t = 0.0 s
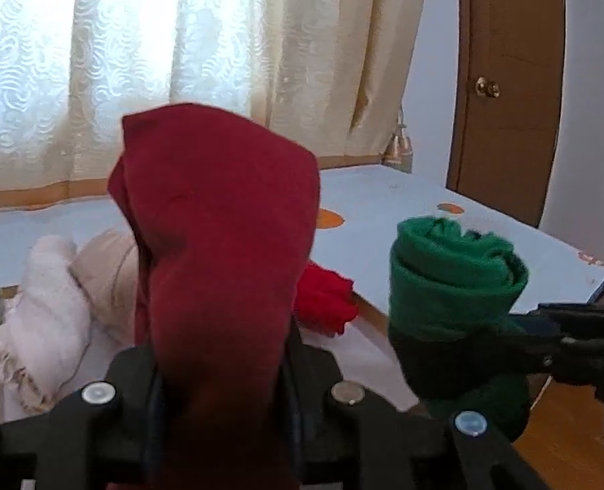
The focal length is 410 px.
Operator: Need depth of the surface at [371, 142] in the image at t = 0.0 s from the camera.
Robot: ~877 millimeters.
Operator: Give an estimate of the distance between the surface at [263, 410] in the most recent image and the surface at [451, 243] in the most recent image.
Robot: ~113 millimeters.
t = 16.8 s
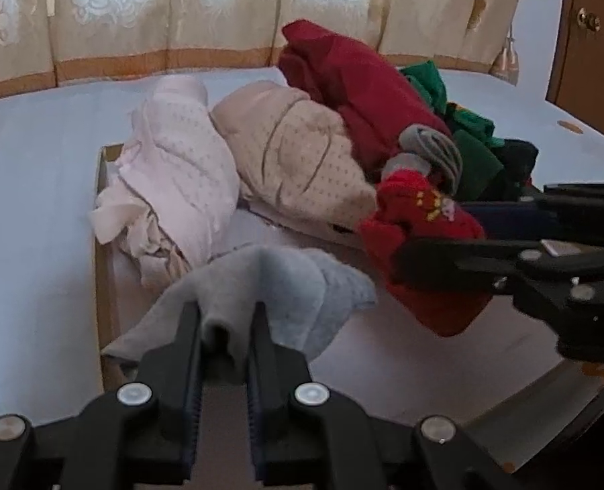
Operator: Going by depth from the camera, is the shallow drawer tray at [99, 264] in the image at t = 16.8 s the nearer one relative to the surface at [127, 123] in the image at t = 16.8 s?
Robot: Yes.
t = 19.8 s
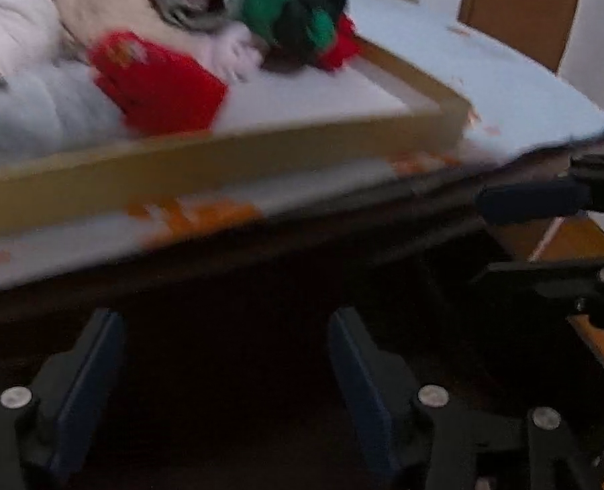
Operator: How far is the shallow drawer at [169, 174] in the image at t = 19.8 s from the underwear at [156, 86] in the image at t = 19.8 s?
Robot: ~42 millimeters.
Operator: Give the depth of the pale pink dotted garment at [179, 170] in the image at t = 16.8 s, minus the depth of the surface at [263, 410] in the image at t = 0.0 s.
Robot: 116 millimeters.
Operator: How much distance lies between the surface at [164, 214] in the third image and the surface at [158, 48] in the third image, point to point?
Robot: ~75 millimeters.
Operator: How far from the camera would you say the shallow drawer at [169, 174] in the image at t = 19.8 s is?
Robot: ~148 millimeters.
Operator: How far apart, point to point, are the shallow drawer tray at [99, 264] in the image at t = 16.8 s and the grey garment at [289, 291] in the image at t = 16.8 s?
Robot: ~116 millimeters.
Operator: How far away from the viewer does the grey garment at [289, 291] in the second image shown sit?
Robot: ~116 millimeters.
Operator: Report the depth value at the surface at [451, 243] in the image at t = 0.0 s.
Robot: ~166 millimeters.
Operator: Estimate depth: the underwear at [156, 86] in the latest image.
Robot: ~156 millimeters.
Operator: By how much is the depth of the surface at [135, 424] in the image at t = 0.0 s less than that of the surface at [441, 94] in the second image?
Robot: 180 millimeters.
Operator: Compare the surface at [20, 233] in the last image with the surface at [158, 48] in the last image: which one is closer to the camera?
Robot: The surface at [20, 233] in the last image.
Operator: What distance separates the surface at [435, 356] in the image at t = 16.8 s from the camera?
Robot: ~191 millimeters.
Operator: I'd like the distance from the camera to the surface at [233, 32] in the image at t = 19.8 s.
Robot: ~236 millimeters.
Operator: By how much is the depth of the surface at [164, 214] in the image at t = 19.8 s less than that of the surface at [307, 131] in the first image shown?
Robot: 607 millimeters.
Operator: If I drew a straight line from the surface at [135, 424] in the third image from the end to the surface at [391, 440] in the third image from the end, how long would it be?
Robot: ~47 millimeters.
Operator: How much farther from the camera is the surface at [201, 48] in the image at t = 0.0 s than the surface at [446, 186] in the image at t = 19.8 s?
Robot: 352 millimeters.
